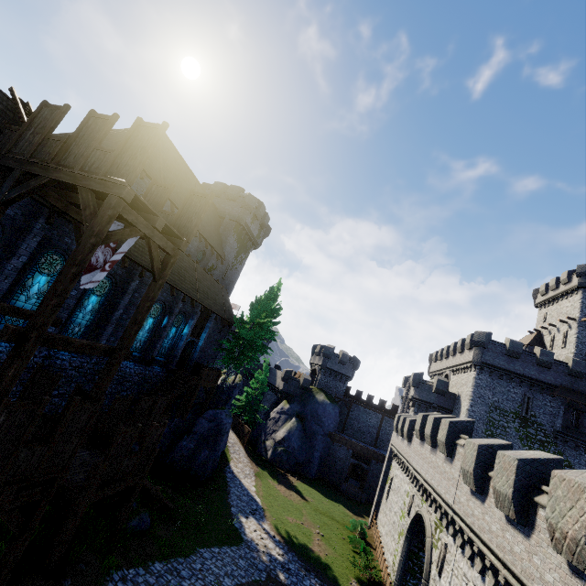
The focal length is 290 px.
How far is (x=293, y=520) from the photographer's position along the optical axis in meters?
25.3

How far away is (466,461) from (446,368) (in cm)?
3418

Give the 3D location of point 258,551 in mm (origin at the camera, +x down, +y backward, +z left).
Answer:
(17036, -19297, 2261)

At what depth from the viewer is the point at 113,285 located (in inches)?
666

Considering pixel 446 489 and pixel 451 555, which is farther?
pixel 446 489

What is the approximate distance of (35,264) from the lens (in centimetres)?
1292

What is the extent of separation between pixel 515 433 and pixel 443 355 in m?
15.1

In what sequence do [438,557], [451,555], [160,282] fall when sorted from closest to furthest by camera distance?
1. [160,282]
2. [451,555]
3. [438,557]

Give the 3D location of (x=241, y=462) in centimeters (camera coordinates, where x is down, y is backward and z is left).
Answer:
(1873, -3231, 571)

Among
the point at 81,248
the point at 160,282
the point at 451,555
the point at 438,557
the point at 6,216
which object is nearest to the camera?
the point at 81,248

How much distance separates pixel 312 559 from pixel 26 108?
30580 millimetres

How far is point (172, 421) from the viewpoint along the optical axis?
24797 millimetres

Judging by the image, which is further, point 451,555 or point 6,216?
point 451,555

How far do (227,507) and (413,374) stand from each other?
92.2 ft

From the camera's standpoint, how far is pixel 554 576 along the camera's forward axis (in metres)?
7.35

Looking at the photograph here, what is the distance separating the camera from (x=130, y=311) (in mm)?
18703

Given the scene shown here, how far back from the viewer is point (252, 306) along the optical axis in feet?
100

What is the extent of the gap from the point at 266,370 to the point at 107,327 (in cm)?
2982

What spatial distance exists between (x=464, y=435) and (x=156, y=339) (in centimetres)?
2043

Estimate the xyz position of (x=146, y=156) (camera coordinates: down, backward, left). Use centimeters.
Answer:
(-377, -806, 404)

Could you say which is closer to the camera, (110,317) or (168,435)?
(110,317)

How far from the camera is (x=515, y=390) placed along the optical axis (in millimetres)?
32062

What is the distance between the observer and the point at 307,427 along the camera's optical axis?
40906 millimetres
